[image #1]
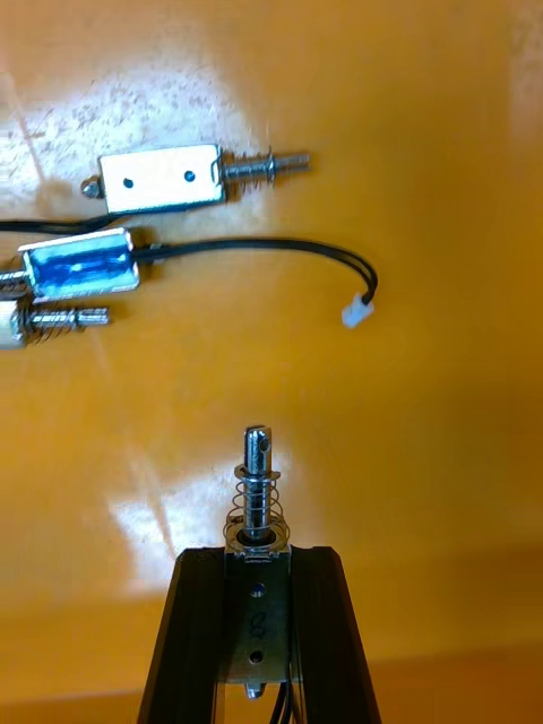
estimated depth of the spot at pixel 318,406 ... 14.4 centimetres
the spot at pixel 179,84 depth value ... 11.3 centimetres
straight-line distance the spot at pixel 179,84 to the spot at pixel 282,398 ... 9.3 centimetres
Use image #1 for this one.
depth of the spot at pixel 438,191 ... 12.1 centimetres
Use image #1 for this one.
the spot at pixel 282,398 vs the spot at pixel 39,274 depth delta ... 2.4 centimetres
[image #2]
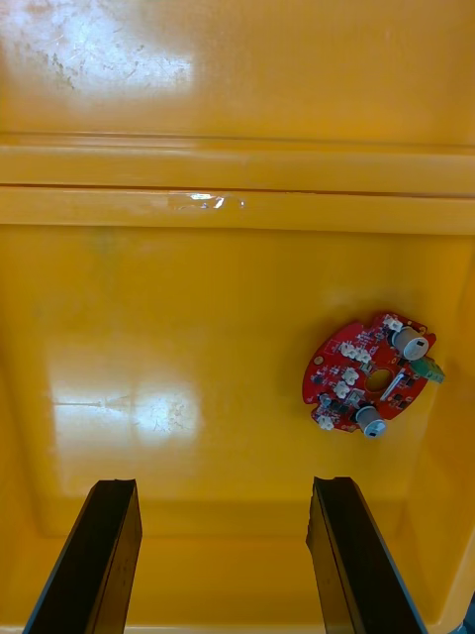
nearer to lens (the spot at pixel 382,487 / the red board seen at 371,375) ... the red board seen at 371,375
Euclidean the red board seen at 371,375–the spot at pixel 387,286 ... 6.2 centimetres
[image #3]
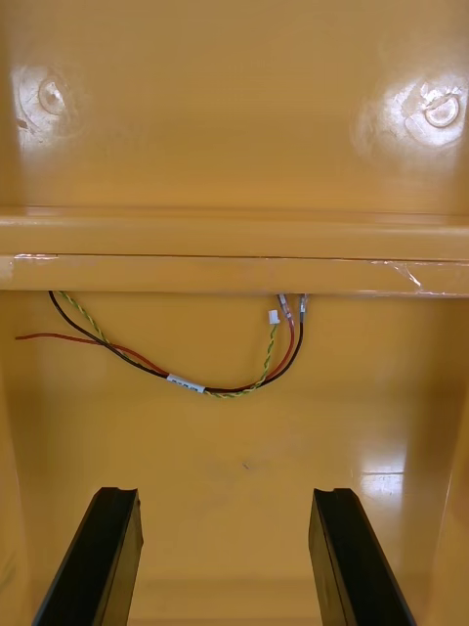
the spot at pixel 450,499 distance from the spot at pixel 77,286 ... 28.7 centimetres
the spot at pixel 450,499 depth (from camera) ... 27.1 centimetres
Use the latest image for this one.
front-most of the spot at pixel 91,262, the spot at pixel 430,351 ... the spot at pixel 91,262
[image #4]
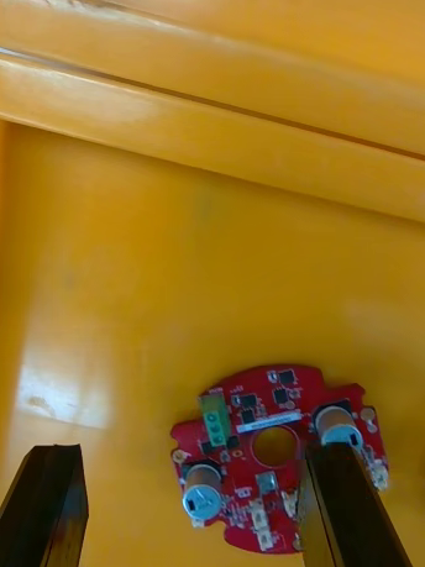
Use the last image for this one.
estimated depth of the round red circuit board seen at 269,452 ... 22.5 centimetres
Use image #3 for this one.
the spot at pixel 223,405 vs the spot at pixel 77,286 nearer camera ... the spot at pixel 77,286
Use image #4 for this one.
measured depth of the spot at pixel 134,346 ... 20.9 centimetres
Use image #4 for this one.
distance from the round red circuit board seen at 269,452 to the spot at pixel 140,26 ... 18.5 centimetres
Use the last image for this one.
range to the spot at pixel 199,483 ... 20.9 centimetres
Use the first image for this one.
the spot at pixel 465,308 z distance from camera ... 13.2 centimetres
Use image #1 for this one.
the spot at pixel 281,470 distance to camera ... 15.3 centimetres
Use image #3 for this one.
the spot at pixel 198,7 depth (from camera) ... 19.3 centimetres
